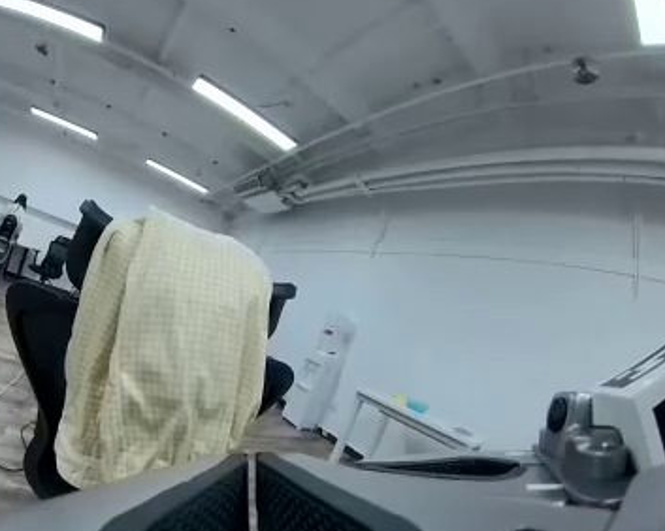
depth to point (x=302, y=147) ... 125.8 inches
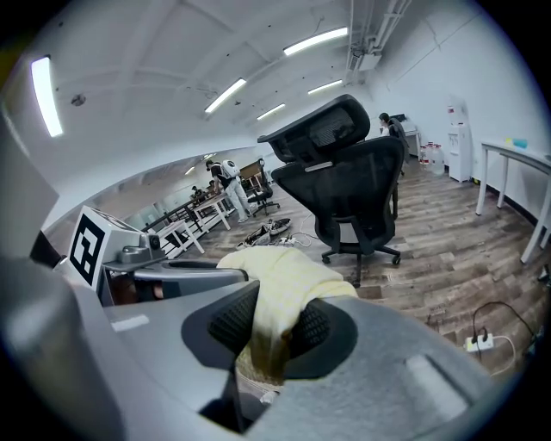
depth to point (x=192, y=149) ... 125.7 inches
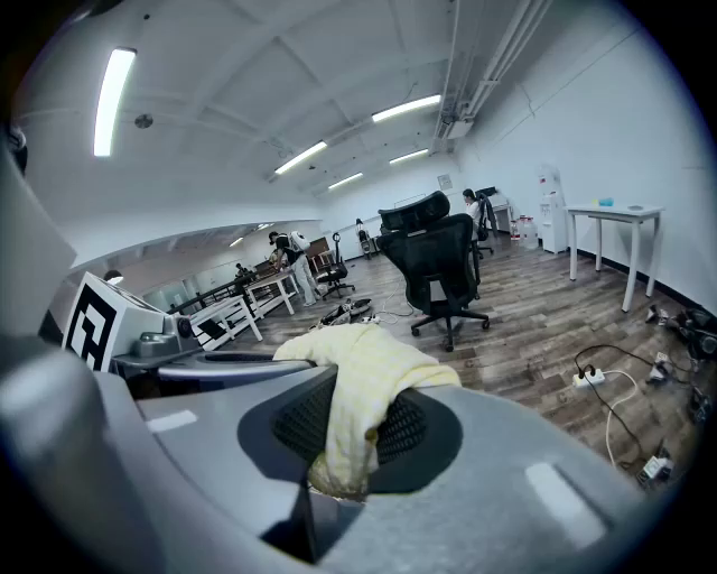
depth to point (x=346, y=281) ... 154.1 inches
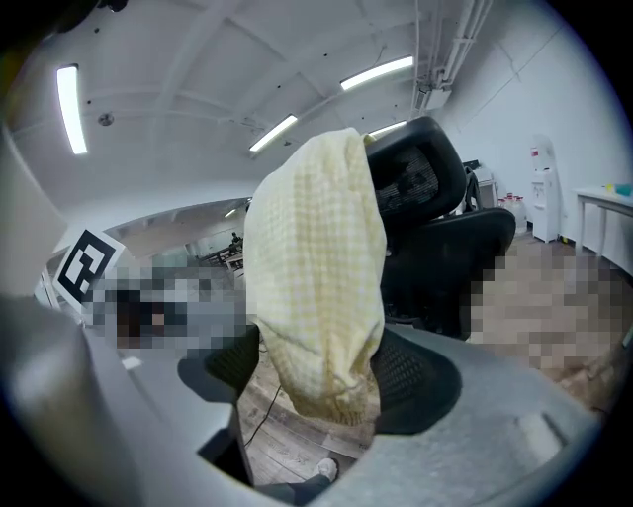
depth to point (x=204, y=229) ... 212.1 inches
